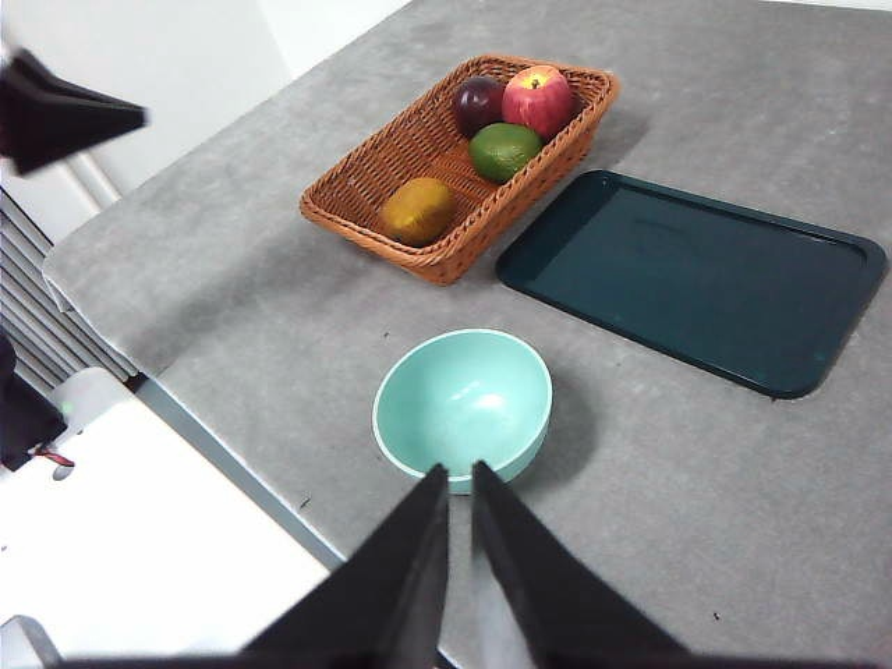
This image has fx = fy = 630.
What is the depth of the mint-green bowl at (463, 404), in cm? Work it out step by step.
True span ≈ 11.4 cm
Edges: (385, 375), (544, 439)
Span in the image = √((544 - 385)² + (439 - 375)²) = 171 px
Depth = focal length × true span / span in the image = 630 × 11.4 / 171 = 42.0 cm
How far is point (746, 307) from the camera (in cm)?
46.5
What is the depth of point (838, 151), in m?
0.55
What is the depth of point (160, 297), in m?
0.65
